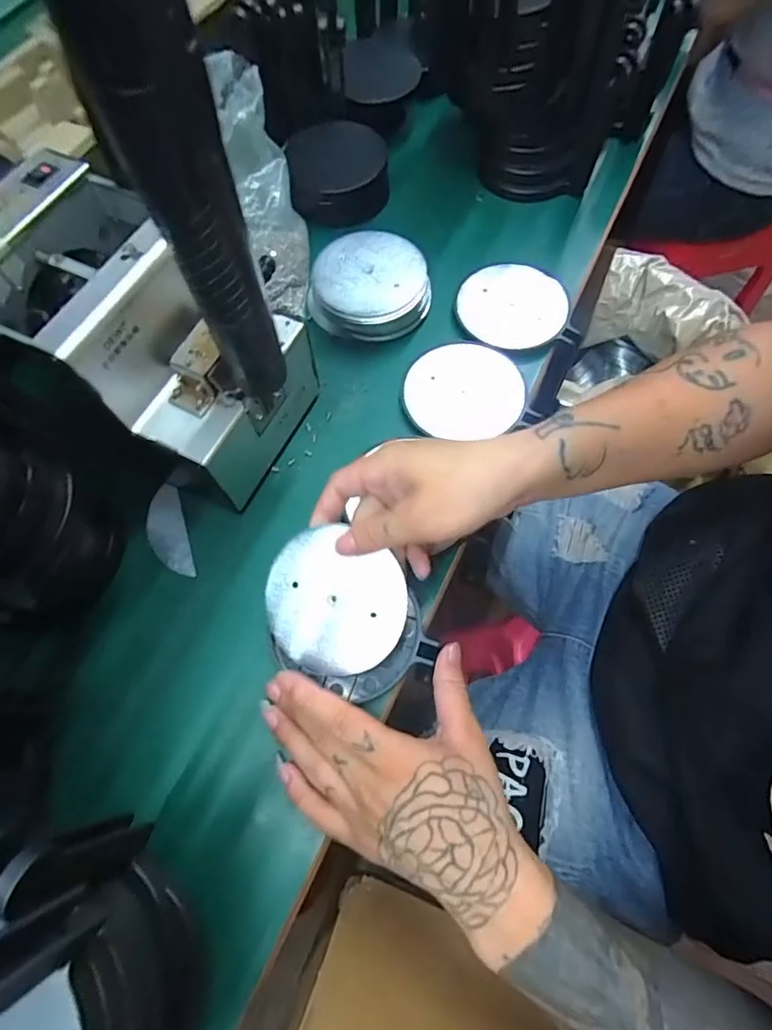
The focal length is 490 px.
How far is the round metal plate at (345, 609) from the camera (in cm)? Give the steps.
Edges: (338, 522), (338, 677)
Real size ≈ 9.9 cm
Size in the image = 677 - 522 = 155 px
Depth = focal length * real size / size in the image = 490 * 9.9 / 155 = 31.3 cm
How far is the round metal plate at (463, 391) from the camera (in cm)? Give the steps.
Edges: (402, 391), (526, 391)
Real size ≈ 10.2 cm
Size in the image = 526 - 402 = 124 px
Depth = focal length * real size / size in the image = 490 * 10.2 / 124 = 40.3 cm
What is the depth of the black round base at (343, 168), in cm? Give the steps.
Edges: (338, 120), (338, 229)
Real size ≈ 10.6 cm
Size in the image = 229 - 120 = 109 px
Depth = focal length * real size / size in the image = 490 * 10.6 / 109 = 47.7 cm
